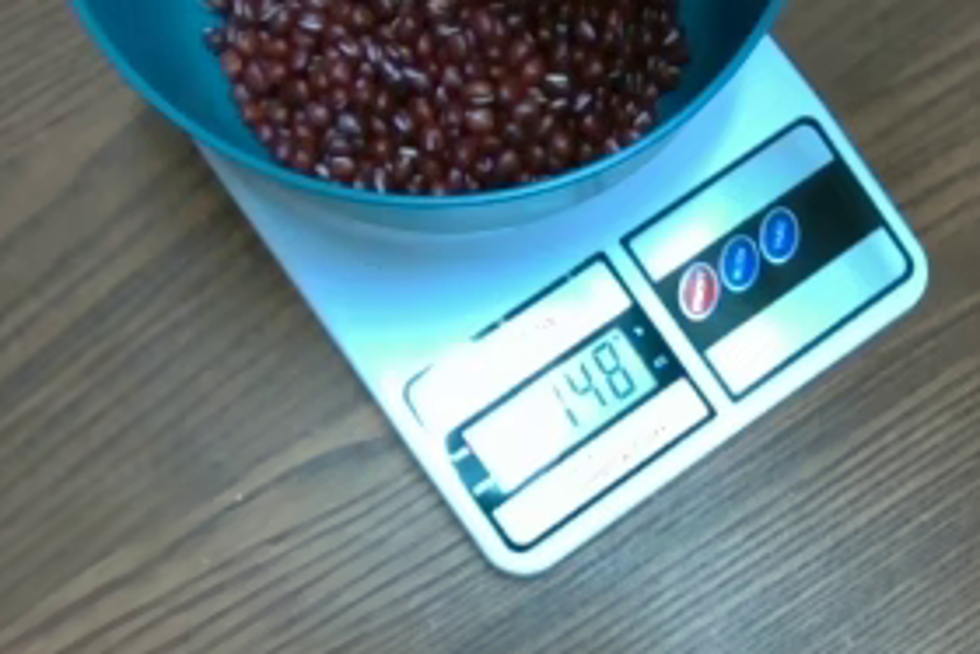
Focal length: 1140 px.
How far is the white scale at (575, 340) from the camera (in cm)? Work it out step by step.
True span ≈ 15.0 cm
Edge pixels: (361, 373), (794, 71)
Apparent span = √((794 - 361)² + (373 - 71)²) = 528 px
Distance = focal length × true span / apparent span = 1140 × 15.0 / 528 = 32.4 cm
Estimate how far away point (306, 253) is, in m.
0.31
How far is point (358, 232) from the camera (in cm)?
31.0
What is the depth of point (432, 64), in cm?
27.8
